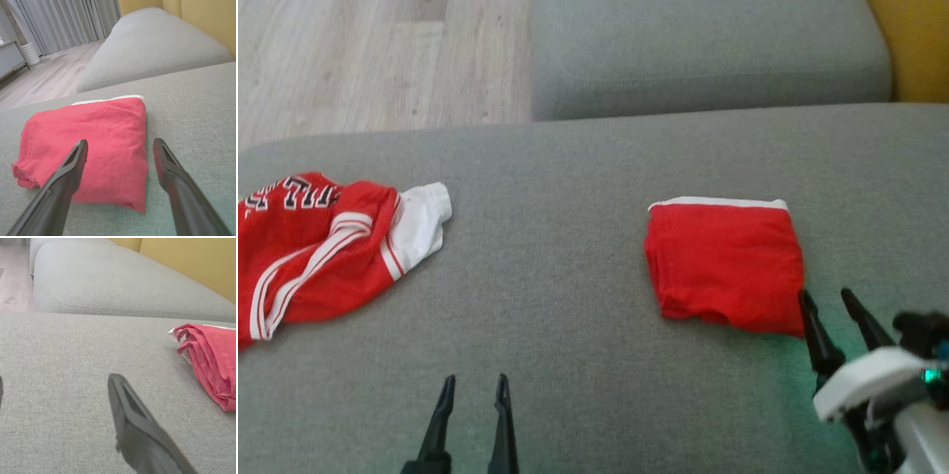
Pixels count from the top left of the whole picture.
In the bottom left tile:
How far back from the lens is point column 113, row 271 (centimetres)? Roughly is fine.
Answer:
87 centimetres.
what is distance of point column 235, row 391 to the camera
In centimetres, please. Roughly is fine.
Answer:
28 centimetres.
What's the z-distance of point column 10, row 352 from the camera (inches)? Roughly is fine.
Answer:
12 inches.
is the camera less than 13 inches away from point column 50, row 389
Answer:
Yes.
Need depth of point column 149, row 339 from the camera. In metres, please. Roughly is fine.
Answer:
0.40 metres.
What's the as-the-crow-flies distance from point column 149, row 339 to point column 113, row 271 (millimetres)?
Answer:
533 millimetres.
